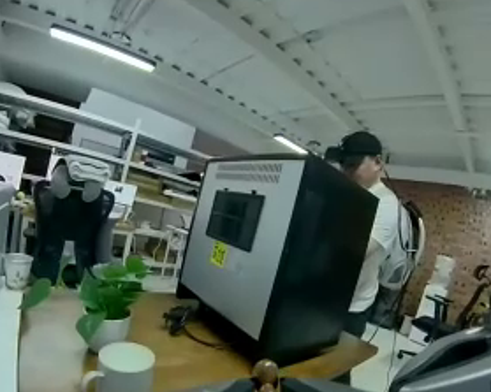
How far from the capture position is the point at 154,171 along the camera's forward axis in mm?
3457

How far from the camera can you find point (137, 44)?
323.1 centimetres

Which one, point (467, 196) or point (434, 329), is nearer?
point (434, 329)

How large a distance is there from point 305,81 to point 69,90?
3635 mm

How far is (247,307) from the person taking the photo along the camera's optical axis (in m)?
0.549

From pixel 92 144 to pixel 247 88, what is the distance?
258.7 centimetres

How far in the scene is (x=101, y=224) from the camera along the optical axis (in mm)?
1689

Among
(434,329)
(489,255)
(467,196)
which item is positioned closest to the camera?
(434,329)

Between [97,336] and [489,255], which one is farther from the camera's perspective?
[489,255]

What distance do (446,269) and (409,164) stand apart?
2136mm

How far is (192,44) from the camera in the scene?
3.079 metres

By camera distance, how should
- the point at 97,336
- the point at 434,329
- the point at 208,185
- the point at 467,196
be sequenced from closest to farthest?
the point at 97,336, the point at 208,185, the point at 434,329, the point at 467,196

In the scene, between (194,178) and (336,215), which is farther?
(194,178)

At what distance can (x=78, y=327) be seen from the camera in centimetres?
38.8

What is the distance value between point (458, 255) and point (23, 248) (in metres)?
5.146

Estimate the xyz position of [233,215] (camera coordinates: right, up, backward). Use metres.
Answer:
(-0.031, -0.048, -0.674)

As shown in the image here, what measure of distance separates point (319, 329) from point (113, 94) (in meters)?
4.628

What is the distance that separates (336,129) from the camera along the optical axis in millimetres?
4174

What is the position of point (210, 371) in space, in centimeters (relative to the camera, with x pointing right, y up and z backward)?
(-7.7, -35.8, -46.6)

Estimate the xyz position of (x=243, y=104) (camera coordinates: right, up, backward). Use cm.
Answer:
(-3.3, 149.2, -435.9)

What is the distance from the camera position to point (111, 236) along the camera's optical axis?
1.806 meters

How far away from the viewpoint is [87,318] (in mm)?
407

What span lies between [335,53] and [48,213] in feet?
9.389
